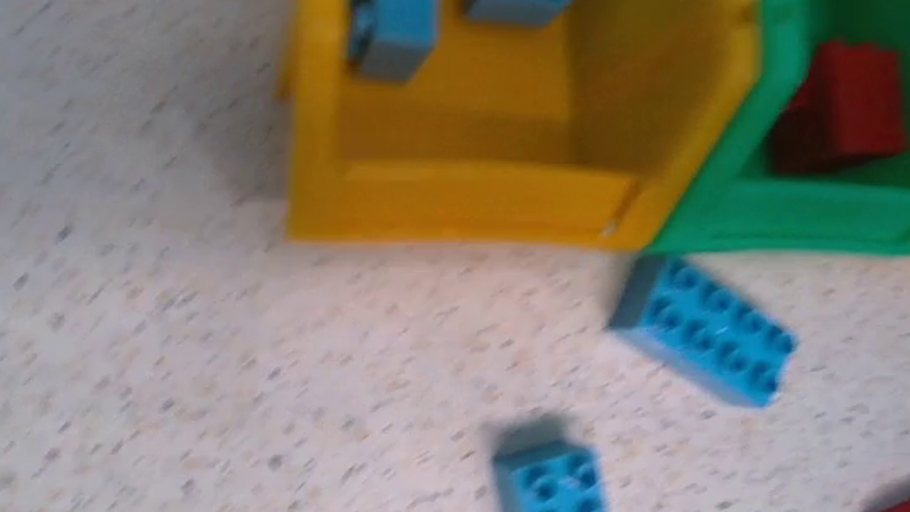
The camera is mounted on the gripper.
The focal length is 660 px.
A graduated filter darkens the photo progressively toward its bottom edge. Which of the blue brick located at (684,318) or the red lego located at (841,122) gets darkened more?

the blue brick

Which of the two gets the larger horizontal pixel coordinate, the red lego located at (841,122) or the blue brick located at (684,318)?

the red lego

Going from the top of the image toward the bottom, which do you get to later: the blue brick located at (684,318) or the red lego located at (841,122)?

the blue brick

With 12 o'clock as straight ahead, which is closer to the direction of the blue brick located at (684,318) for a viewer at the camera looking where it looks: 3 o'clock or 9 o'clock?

3 o'clock

